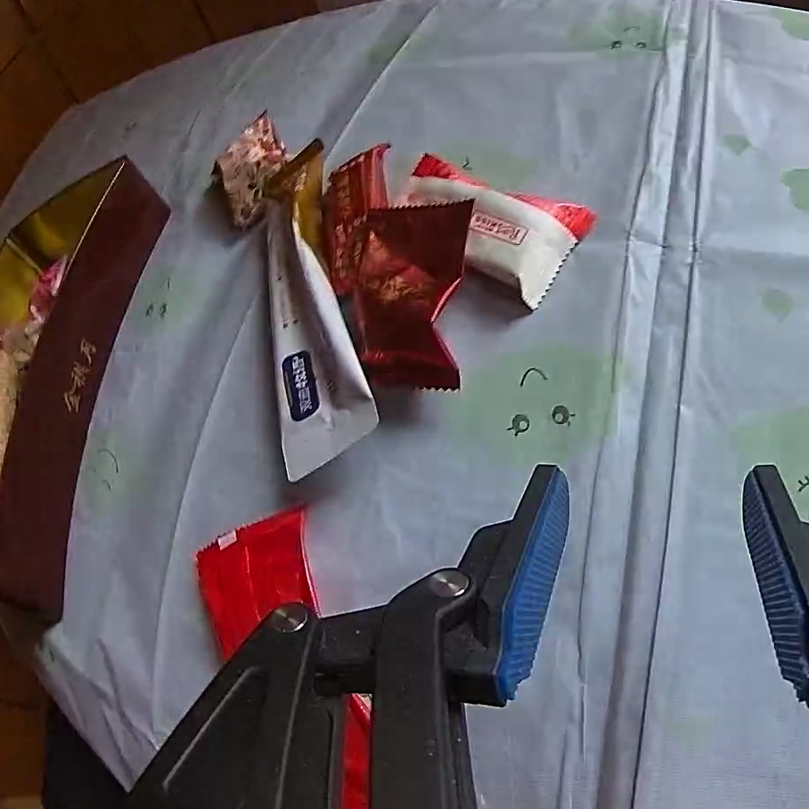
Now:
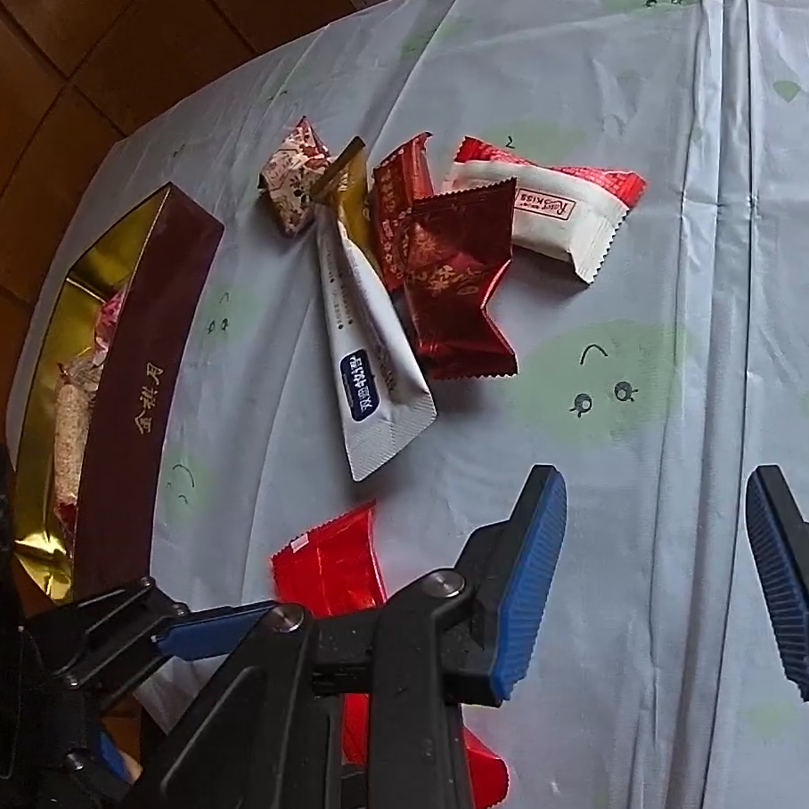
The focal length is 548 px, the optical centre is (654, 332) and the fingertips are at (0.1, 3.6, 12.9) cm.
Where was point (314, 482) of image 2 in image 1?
[245, 480]
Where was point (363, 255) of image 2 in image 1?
[314, 256]
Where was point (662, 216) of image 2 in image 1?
[608, 252]
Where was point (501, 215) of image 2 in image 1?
[455, 233]
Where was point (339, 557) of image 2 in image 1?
[268, 557]
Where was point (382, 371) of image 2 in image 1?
[325, 374]
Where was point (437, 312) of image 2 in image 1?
[385, 321]
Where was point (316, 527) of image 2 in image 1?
[245, 526]
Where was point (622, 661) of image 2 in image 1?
[550, 677]
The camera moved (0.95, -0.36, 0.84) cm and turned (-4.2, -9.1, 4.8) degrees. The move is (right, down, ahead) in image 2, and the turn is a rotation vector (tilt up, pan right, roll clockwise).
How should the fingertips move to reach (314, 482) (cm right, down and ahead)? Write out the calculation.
Same point in image 1: (245, 480)
Lens distortion: too large to triangulate
Estimated depth ≈ 18.5 cm
Right of the camera ≈ -13.8 cm
Down from the camera ≈ 6.1 cm
From the fingertips = (right, down, depth) − fingertips = (-13.8, 6.1, 18.5) − (0.1, 3.6, 12.9) = (-13.9, 2.5, 5.6) cm
Between the fingers? no
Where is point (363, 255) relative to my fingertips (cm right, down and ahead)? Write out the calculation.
Same point in image 1: (314, 256)
Lens distortion: too large to triangulate
Estimated depth ≈ 20.4 cm
Right of the camera ≈ -12.2 cm
Down from the camera ≈ -3.2 cm
From the fingertips = (right, down, depth) − fingertips = (-12.2, -3.2, 20.4) − (0.1, 3.6, 12.9) = (-12.3, -6.8, 7.5) cm
Between the fingers? no
